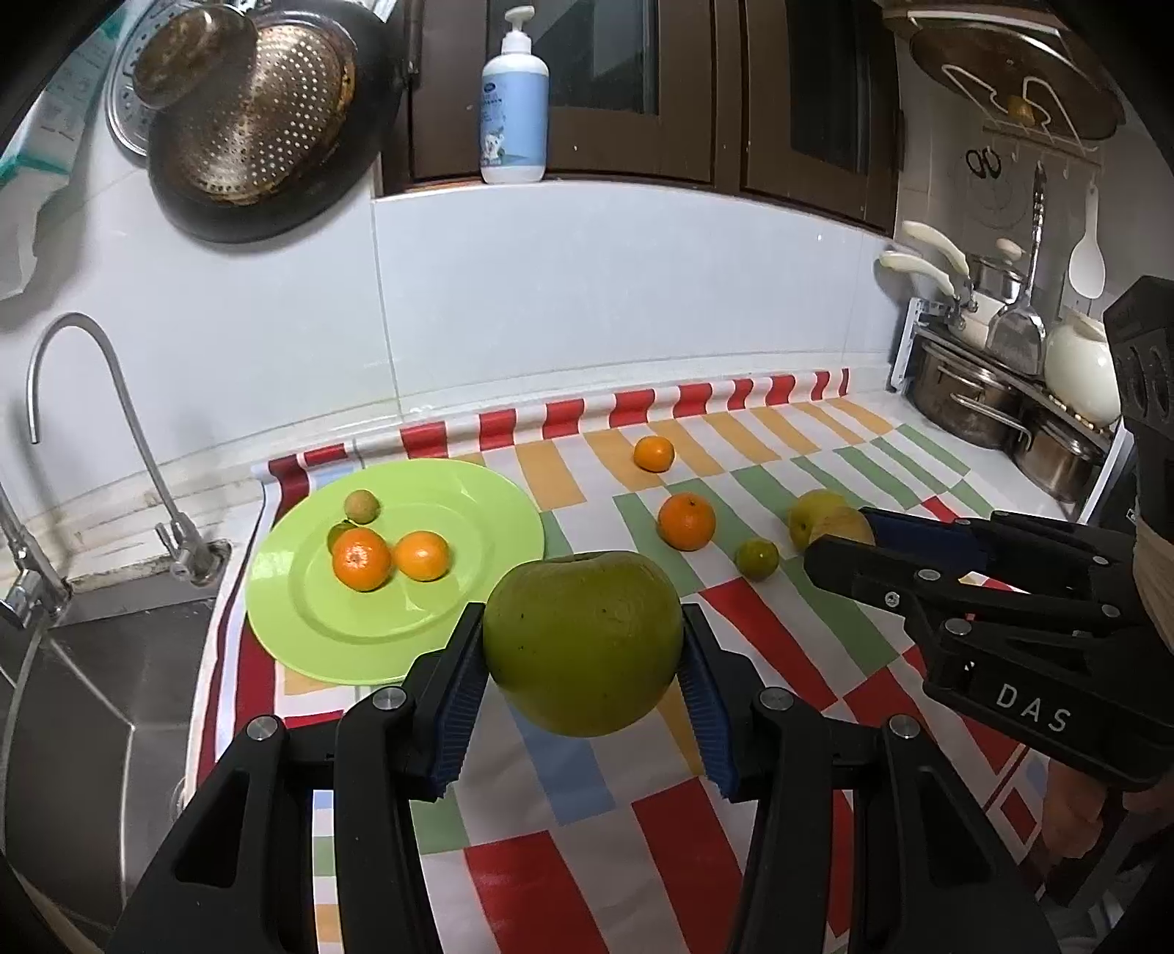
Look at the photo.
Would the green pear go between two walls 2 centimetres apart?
nope
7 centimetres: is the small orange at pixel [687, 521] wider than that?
nope
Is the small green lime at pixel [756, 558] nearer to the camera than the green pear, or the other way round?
the green pear
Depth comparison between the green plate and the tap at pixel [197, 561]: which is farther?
the tap
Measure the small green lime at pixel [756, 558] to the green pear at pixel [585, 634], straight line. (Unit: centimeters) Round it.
23 centimetres
